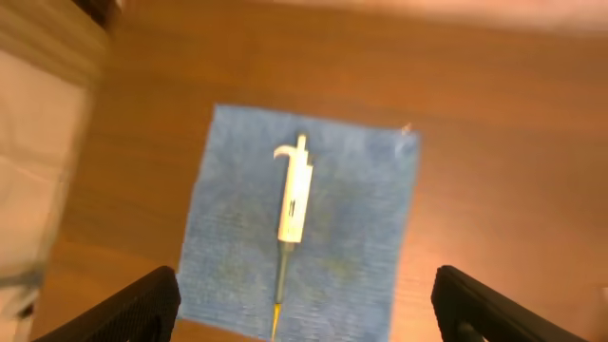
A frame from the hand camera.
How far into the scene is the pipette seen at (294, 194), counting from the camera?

16.0 inches

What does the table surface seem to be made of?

It seems to be made of wood.

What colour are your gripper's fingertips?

Black

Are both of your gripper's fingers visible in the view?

Yes, both fingers show at the bottom edge.

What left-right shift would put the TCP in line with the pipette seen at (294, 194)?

0.9 inches left

